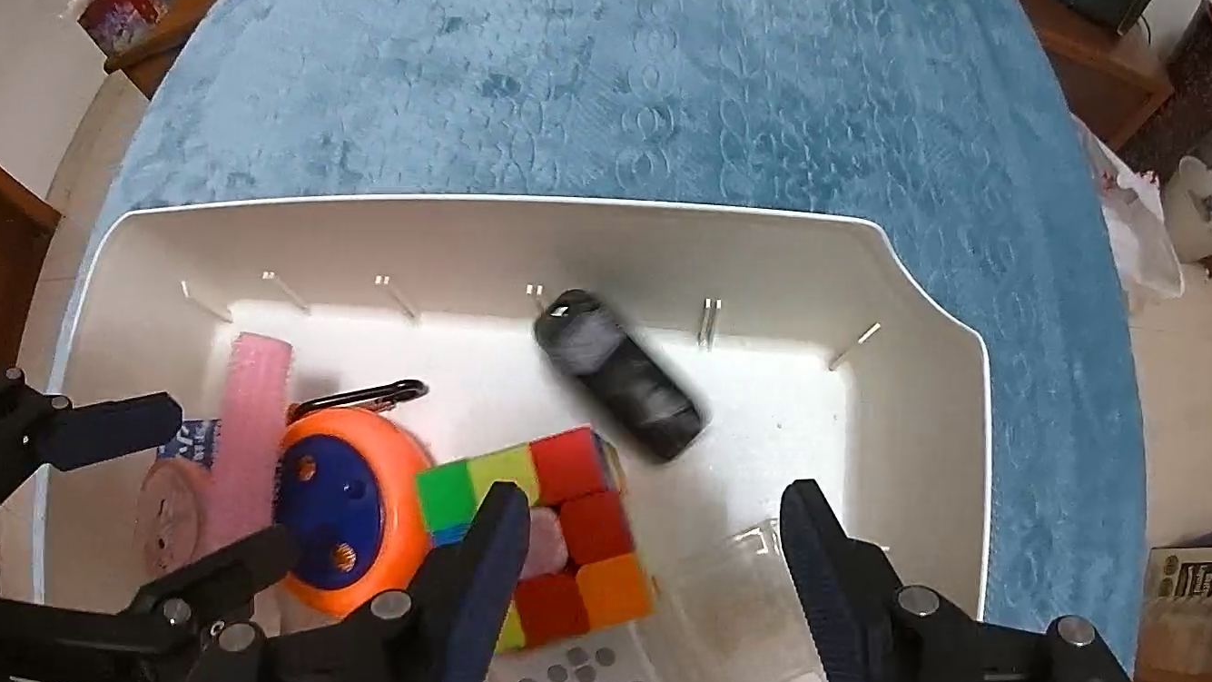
If you covered the right half of this photo with your hand, would most of the bin at [938, 361] still be visible? -> no
If each object's y is its pixel distance from the top edge of the image, which is farther from zero, the black cylinder at [615, 374] or the colourful puzzle cube at [576, 524]? -> the colourful puzzle cube
If the bin at [938, 361] were dragged vertically to the bottom of the photo, would the bottom-left quarter contain it? -> no
